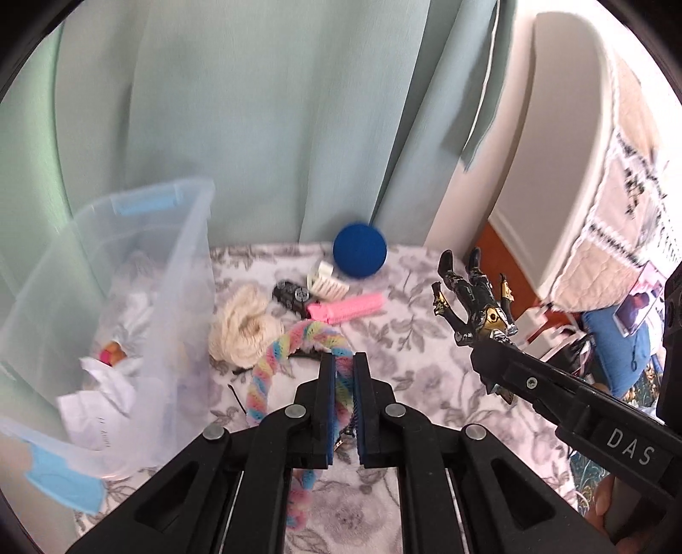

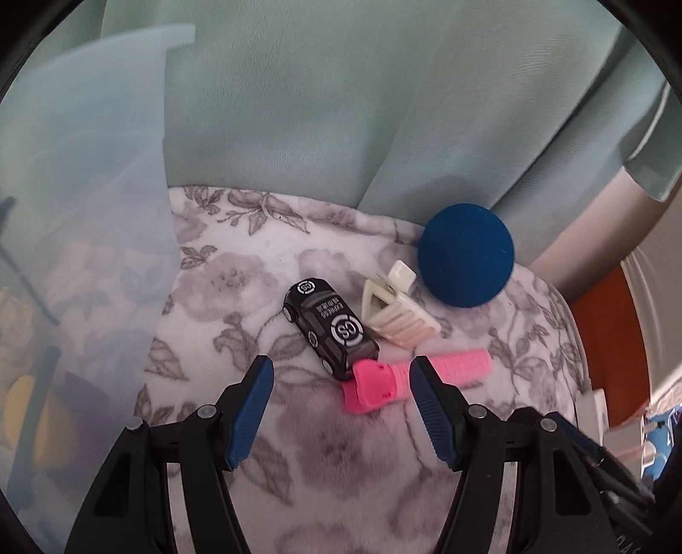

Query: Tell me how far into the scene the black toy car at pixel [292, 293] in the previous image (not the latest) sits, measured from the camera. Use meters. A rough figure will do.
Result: 0.33m.
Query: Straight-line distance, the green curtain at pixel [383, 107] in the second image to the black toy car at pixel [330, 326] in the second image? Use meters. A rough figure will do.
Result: 0.15m.
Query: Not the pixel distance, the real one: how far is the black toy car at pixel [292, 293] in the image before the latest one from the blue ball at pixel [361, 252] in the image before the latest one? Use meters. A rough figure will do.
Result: 0.11m.
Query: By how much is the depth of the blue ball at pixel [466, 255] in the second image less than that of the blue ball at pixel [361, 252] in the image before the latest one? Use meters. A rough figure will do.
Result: 0.20m.
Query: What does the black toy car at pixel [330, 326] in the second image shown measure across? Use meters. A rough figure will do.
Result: 0.03m.
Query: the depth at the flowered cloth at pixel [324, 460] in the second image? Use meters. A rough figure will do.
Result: 0.12m.
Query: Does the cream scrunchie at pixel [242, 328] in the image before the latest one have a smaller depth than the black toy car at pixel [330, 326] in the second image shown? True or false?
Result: False.
